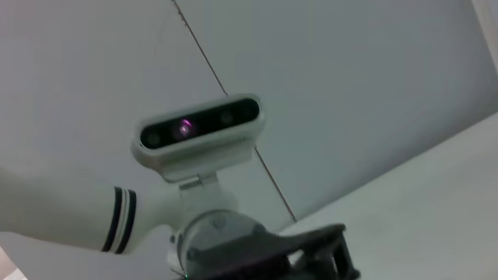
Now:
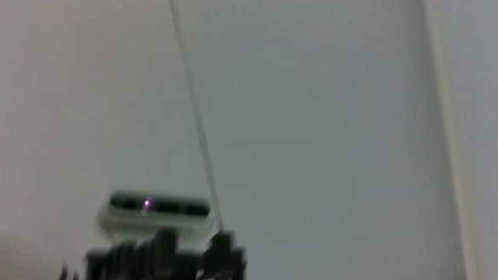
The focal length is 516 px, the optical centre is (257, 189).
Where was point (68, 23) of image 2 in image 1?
out of view
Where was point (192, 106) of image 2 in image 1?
out of view
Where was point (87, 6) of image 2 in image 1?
out of view
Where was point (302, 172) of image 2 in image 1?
[305, 0]
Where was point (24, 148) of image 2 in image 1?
[14, 64]
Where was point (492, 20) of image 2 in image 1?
out of view
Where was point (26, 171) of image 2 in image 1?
[27, 86]
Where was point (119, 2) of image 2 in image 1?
out of view
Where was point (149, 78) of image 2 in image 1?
out of view
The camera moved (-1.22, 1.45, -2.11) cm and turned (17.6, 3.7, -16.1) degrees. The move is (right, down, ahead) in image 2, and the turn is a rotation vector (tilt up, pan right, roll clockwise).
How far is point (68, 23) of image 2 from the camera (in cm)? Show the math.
Match in image 1: out of view, so can't triangulate
Estimated depth ≈ 70.4 cm
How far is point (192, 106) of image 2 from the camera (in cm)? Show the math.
Match in image 1: out of view, so can't triangulate
Estimated depth ≈ 74.6 cm
